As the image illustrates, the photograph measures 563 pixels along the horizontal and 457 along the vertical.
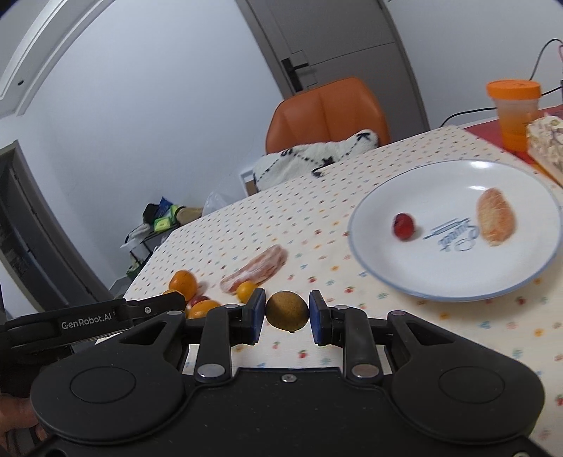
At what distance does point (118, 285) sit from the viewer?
2369 mm

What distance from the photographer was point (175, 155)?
1.721m

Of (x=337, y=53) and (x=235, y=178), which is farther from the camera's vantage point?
(x=235, y=178)

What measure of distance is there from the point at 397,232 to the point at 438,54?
1331mm

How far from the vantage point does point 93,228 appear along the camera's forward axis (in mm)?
2076

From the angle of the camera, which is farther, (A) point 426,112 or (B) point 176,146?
(B) point 176,146

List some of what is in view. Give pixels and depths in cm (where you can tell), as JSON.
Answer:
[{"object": "red fruit", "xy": [403, 226], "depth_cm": 23.2}, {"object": "orange-lidded cup", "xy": [514, 109]}, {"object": "white plate", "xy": [372, 260]}, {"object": "peeled citrus segment", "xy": [495, 216], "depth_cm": 18.1}]

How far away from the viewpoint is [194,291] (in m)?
0.319

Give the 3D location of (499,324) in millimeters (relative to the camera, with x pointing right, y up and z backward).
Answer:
(145, -64, -130)

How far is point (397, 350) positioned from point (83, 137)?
8.246ft

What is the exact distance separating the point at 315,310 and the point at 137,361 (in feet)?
0.242

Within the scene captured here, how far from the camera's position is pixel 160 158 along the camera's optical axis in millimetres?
1730

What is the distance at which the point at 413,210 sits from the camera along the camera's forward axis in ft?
0.866

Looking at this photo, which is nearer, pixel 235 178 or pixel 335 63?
pixel 335 63

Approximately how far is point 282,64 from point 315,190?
1.347m

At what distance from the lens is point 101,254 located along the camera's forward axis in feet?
7.322

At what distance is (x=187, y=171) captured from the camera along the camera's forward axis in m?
1.781

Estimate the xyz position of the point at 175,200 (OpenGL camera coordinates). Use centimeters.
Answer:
(-88.3, 24.6, -189.9)
